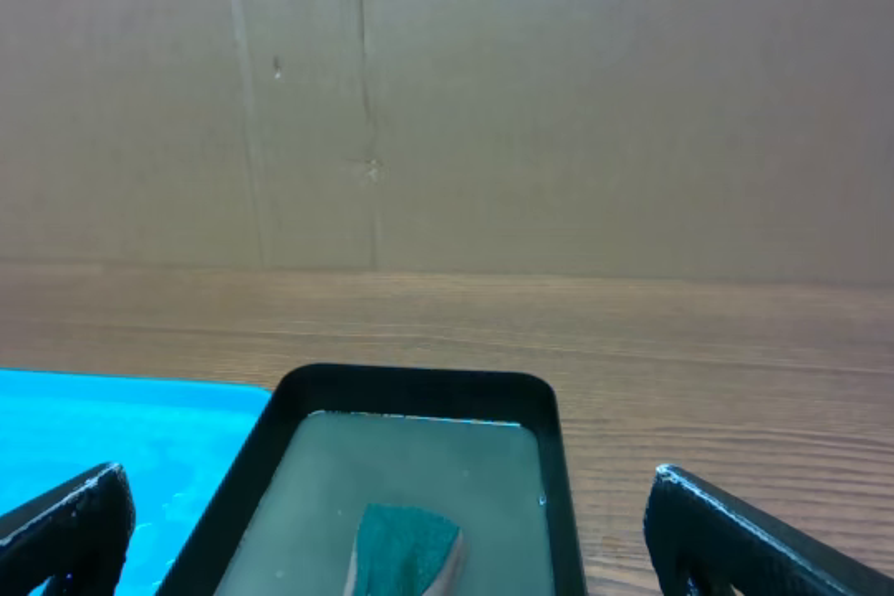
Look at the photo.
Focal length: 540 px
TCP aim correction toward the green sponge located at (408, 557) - 10mm to the right and 153mm down.
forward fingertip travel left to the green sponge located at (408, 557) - 113mm.
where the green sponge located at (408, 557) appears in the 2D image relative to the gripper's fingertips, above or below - Below.
